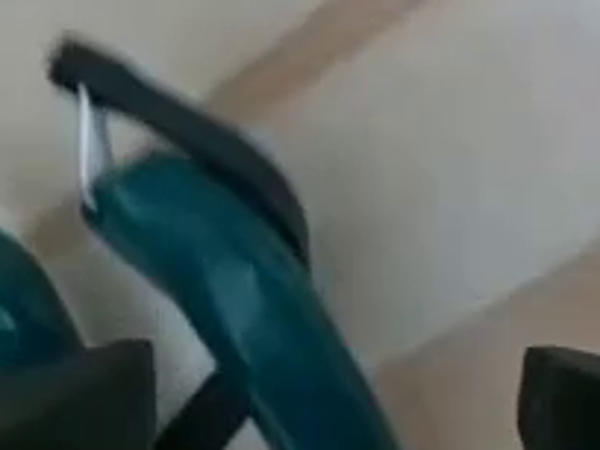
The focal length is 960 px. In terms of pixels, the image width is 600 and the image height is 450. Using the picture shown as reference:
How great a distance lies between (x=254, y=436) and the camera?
13.3cm

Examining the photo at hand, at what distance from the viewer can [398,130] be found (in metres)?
0.119

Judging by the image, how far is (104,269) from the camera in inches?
5.12

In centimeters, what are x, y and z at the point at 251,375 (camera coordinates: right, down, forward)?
(-0.5, 1.6, 10.1)

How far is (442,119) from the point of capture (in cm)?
11.8

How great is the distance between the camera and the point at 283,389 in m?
0.101

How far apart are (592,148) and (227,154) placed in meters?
0.044

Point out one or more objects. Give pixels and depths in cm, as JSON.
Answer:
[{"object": "green-handled pruning shears", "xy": [248, 372], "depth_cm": 10.1}]

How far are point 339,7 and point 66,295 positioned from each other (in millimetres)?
55

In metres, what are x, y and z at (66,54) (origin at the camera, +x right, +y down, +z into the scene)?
(-0.030, -0.022, 0.121)

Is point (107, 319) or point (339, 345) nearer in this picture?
point (339, 345)

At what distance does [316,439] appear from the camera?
10.3cm

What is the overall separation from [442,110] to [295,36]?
0.020 m

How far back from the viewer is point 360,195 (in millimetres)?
122

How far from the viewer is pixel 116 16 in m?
0.120

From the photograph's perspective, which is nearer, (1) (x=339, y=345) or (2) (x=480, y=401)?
(1) (x=339, y=345)

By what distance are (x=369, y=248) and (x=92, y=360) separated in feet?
0.140
